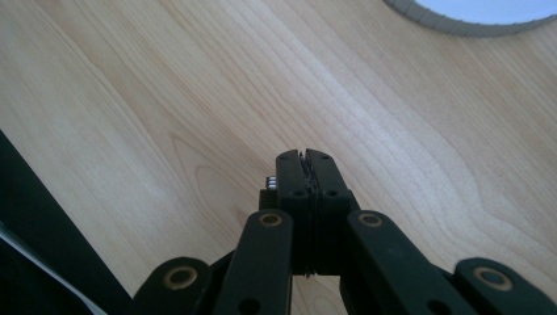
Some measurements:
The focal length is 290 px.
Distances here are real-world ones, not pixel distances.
Query: How far is point (376, 169) to point (298, 299)?
Result: 0.101 m.
Query: Estimate how far from the lens point (147, 89) is.
Result: 0.206 m.
Query: What's the range from the camera to point (321, 24)?
Result: 0.193 m.
Query: How far away does point (421, 64) sit from the point where this was shot?
Result: 0.186 m.
Query: I need to know if point (346, 25) is closer than 0.4 m to the camera. True or false?
Result: True.
Query: What is the true 3D distance from point (421, 64) to point (321, 24)?
Result: 0.071 m.
Query: What's the distance to point (298, 299) from the camera position?
Result: 0.191 m.
